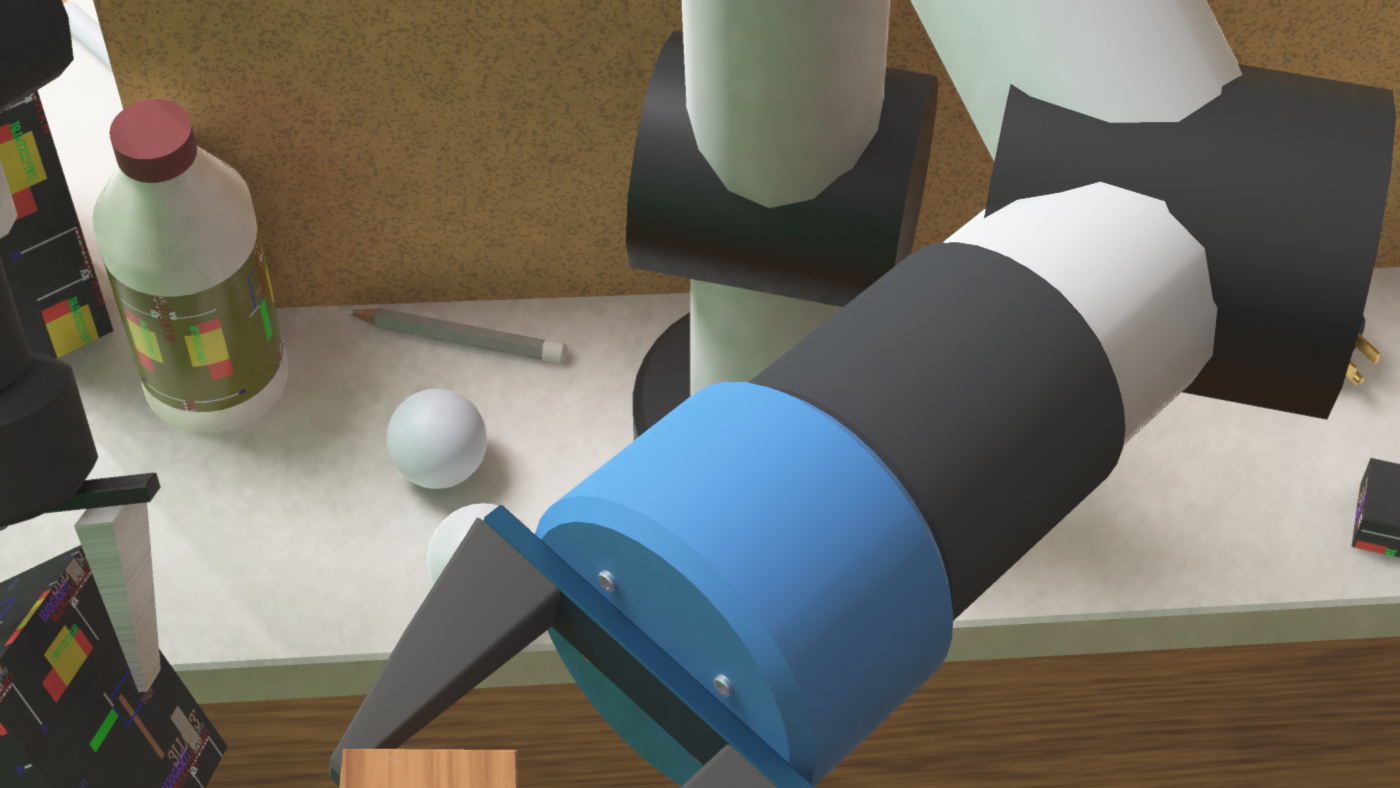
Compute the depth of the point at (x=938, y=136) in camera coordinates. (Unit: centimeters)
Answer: approximately 96.1 centimeters
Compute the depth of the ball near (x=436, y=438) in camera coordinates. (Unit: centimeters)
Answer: approximately 94.3 centimeters
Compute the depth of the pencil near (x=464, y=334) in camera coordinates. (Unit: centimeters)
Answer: approximately 100.9 centimeters
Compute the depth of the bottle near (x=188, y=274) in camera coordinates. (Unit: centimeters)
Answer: approximately 90.8 centimeters
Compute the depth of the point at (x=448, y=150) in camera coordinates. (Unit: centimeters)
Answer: approximately 95.4 centimeters
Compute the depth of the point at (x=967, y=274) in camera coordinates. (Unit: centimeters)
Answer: approximately 55.8 centimeters
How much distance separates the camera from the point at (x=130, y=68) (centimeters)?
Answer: approximately 90.9 centimeters
